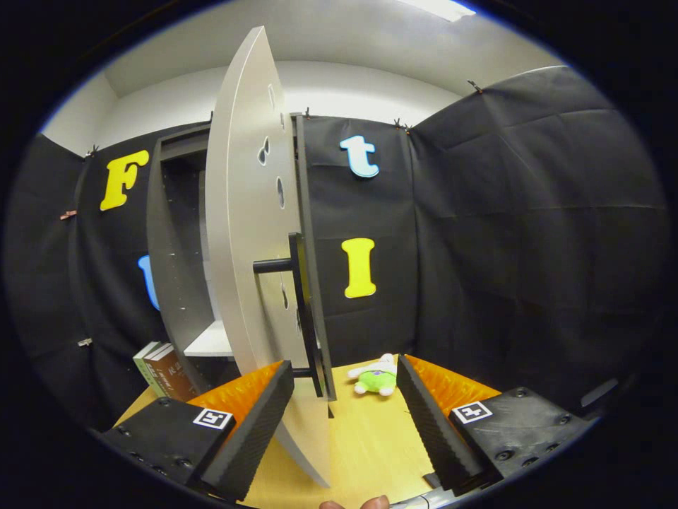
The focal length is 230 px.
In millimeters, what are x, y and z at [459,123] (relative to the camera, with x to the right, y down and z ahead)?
(533, -681, 772)

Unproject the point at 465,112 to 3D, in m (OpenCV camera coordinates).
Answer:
(0.548, -0.724, 0.709)

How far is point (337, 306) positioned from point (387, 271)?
0.32m

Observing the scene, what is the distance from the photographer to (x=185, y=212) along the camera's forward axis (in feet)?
1.93

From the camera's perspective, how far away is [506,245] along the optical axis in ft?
2.21

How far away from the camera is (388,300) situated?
115.9 centimetres

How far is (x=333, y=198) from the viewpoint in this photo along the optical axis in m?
1.06

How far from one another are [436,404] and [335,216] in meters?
1.02

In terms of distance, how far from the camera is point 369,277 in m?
1.13

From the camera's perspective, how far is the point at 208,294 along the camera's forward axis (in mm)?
694

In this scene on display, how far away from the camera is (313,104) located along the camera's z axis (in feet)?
3.48

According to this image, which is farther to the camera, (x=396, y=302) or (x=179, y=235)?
(x=396, y=302)

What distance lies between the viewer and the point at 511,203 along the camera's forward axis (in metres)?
0.63

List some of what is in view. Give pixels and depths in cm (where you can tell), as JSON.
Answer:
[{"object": "dark bar handle", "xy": [301, 310]}, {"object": "cabinet", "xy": [173, 233], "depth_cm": 50.7}, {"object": "wooden tabletop", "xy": [371, 445]}, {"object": "white shelf", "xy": [212, 343], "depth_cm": 49.7}]

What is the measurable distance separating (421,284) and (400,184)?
62.2 cm

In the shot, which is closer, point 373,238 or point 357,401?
point 357,401

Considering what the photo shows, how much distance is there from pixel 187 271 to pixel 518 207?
1078 millimetres

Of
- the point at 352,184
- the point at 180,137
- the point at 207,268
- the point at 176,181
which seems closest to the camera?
the point at 180,137
